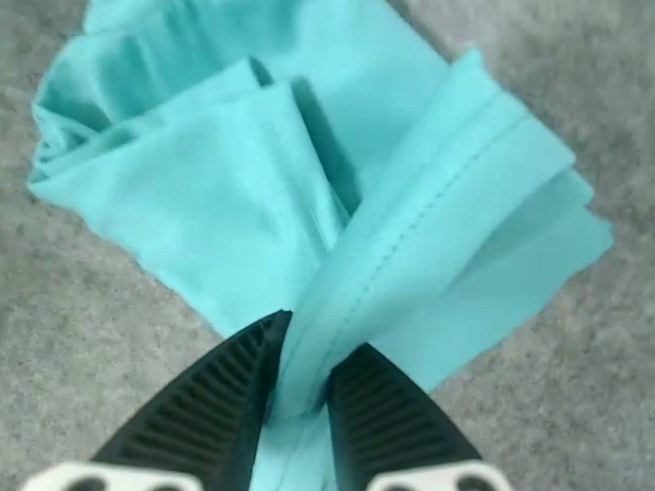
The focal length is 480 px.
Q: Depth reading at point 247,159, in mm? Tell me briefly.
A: From the lens, point 247,159 is about 158 millimeters away.
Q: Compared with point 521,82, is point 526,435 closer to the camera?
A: nope
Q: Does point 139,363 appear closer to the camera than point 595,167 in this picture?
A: nope
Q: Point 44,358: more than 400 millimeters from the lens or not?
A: nope
